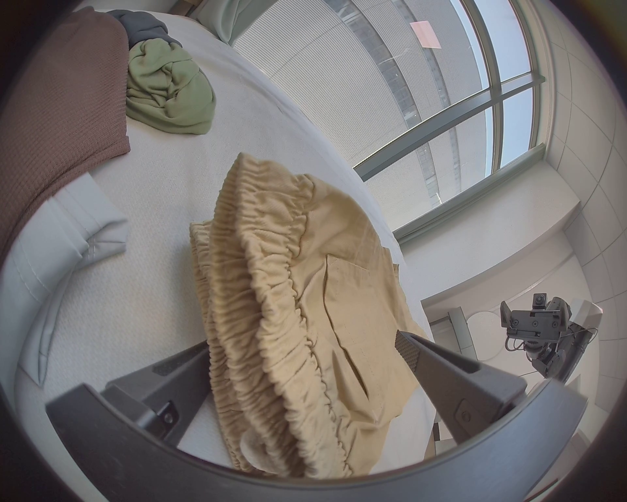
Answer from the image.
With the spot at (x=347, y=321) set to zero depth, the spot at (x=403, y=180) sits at 1.33m.
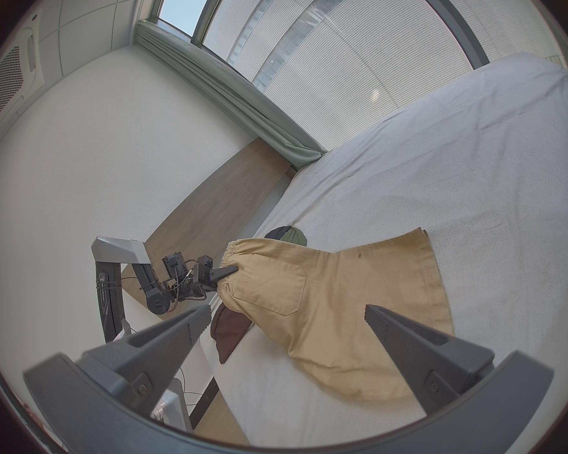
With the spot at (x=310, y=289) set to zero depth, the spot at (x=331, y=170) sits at 0.51m.
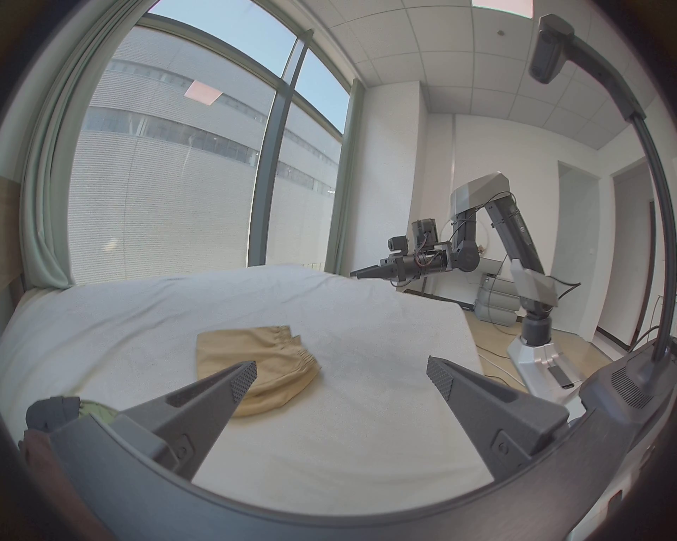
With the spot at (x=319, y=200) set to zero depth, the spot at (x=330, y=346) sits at -1.53m.
